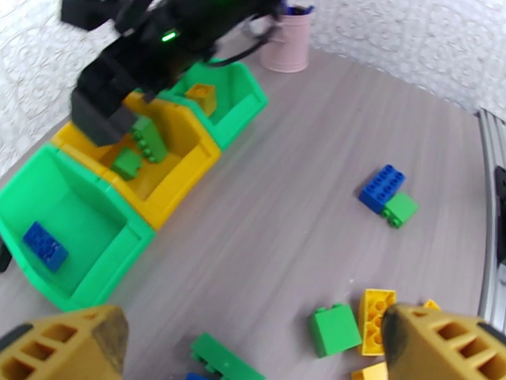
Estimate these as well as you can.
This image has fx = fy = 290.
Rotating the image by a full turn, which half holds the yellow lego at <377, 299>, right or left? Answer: Right.
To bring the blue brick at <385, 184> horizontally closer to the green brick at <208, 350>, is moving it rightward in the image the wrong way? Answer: Yes.
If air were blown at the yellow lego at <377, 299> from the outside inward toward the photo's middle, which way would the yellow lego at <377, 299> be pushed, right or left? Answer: Left.
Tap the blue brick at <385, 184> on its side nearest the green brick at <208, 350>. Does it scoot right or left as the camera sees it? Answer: Right.
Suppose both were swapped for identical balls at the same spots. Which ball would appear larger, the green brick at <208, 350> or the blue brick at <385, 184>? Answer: The green brick.
